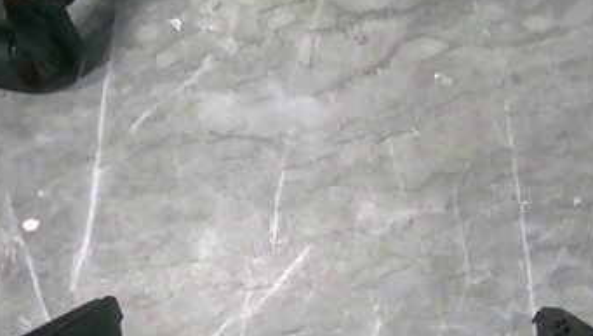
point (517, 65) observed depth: 10.2 in
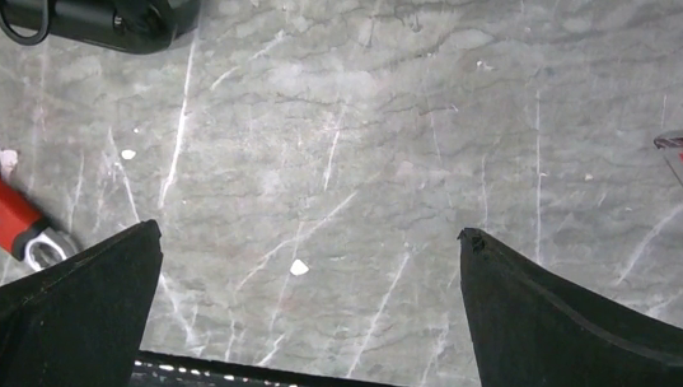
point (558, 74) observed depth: 8.6 in
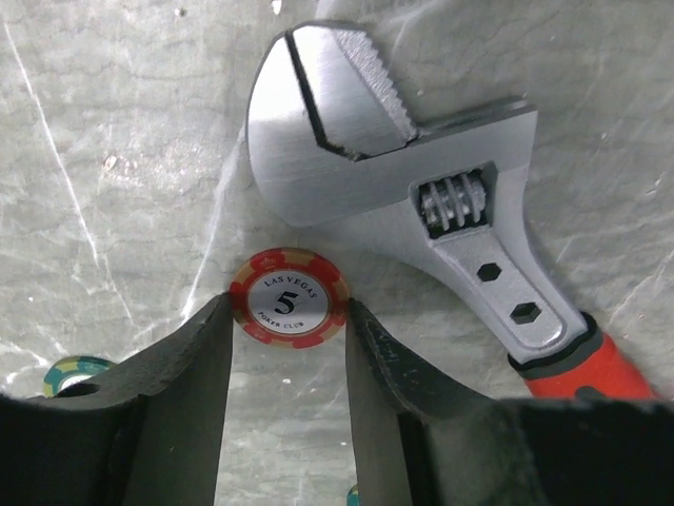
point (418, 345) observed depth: 6.4 in
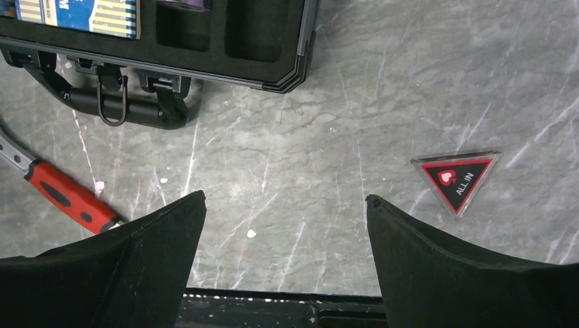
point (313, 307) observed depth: 12.8 in
